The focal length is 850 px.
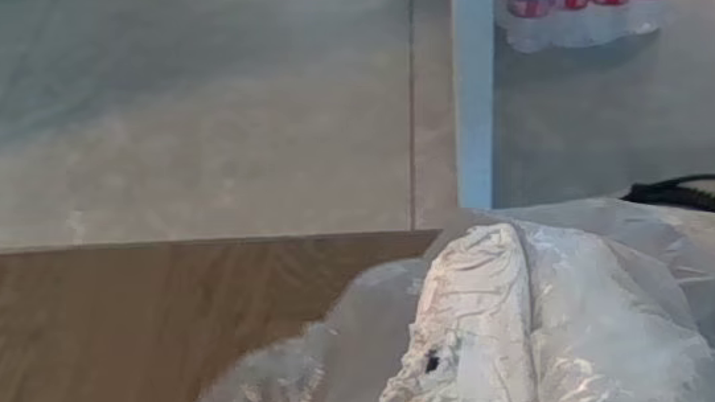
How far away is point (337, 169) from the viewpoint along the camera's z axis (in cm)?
115.4

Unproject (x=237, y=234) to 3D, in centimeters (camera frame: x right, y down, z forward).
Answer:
(-14.8, 4.5, 108.2)

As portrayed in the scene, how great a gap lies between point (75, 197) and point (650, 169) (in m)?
0.756

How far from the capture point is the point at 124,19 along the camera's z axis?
1481mm

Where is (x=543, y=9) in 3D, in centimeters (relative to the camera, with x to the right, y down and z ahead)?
(27.8, -28.0, 127.6)

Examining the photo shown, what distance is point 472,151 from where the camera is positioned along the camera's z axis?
0.985 meters

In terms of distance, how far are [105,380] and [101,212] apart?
27.4 cm

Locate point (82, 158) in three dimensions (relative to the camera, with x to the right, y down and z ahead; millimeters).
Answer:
(-372, -54, 1222)

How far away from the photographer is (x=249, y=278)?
1027mm

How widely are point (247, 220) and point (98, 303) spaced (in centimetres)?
20.6

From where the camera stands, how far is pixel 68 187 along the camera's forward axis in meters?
1.182

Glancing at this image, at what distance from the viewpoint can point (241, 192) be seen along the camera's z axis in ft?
3.741

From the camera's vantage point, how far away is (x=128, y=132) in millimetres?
1257

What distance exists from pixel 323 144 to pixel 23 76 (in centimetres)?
50.8

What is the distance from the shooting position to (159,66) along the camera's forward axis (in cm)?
136.9

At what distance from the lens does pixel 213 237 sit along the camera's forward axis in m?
1.083
